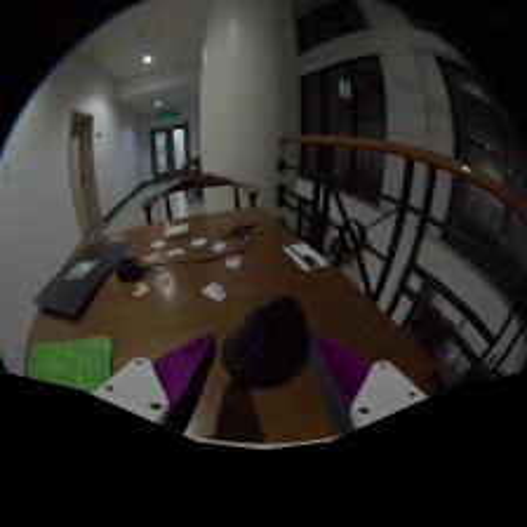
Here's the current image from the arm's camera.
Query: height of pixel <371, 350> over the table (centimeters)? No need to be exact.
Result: It's 0 centimetres up.
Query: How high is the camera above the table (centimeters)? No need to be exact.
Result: It's 21 centimetres up.
